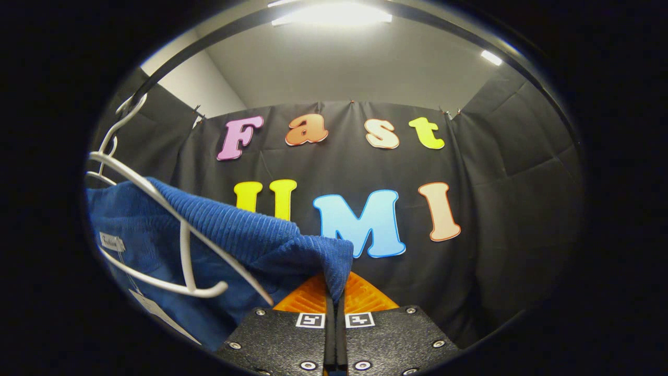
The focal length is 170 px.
distance from camera to the surface at [298, 106]?
1. 201.6 cm
2. 133.9 cm
3. 89.0 cm
4. 303.5 cm
3
Do you think the surface at [458, 216] or the surface at [430, 133] is closer to the camera?
1. the surface at [430, 133]
2. the surface at [458, 216]
2
Compute the depth of the surface at [344, 151] in camera coordinates.
1. 161.6 cm
2. 75.0 cm
2
Distance, the surface at [344, 151] to the surface at [347, 228]?
1. 67.4 cm
2. 22.7 cm
3. 115.9 cm
4. 39.1 cm
4
Assess if the surface at [404, 260] is at a larger distance from the camera than the surface at [254, 170].
1. Yes
2. No
2
Please give distance of the surface at [254, 170] from the surface at [458, 216].
1. 22.0 cm
2. 60.4 cm
3. 36.4 cm
4. 100.2 cm
4
If I'm looking through this camera, how far away is the surface at [347, 228]?
1. 40.5 cm
2. 61.6 cm
2
